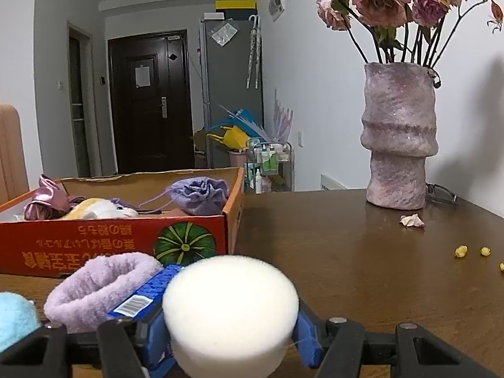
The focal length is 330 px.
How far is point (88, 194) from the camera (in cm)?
52.2
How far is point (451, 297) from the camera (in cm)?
25.1
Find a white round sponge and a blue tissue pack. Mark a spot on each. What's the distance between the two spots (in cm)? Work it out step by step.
White round sponge: at (229, 310), depth ~ 11.3 cm
Blue tissue pack: at (139, 298), depth ~ 19.1 cm
Difference in the image plane ~ 5.7 cm
Depth difference = 19.1 - 11.3 = 7.8 cm
Distance = sqrt(difference in the image plane**2 + depth difference**2) = sqrt(5.7**2 + 7.8**2) = 9.7 cm
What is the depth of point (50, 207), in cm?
33.7
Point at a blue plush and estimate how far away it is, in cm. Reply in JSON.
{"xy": [4, 318], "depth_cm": 19.4}
